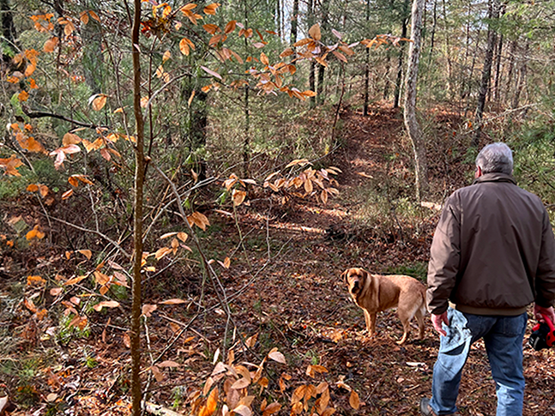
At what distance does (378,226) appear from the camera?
8974 mm

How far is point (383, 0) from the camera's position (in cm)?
1813

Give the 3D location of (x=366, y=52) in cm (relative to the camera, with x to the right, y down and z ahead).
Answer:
(320, -553, 1796)

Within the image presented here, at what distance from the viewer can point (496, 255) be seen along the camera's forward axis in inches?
126

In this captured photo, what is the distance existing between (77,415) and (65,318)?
1062 millimetres

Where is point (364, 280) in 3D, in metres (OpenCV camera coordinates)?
(0.89, 0.74, 5.10)

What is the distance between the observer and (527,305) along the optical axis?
325cm

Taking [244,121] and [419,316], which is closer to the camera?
[419,316]

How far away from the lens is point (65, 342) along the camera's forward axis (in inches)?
184

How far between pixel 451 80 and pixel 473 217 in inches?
802

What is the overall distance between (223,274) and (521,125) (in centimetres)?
438

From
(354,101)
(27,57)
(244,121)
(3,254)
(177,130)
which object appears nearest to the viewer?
(27,57)

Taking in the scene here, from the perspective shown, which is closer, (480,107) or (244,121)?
(244,121)

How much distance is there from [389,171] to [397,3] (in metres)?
8.28

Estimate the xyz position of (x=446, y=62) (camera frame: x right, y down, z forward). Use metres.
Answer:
(8.09, -6.96, 23.94)

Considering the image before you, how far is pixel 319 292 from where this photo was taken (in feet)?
22.2

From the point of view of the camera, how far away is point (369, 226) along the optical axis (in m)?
9.10

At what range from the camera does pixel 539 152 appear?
229 inches

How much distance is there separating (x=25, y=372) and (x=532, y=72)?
10374 mm

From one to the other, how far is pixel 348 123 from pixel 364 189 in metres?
10.2

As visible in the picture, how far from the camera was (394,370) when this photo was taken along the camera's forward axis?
4.75 m

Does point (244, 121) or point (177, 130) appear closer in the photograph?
point (177, 130)

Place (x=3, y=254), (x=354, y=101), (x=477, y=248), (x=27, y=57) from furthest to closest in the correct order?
(x=354, y=101) → (x=3, y=254) → (x=477, y=248) → (x=27, y=57)
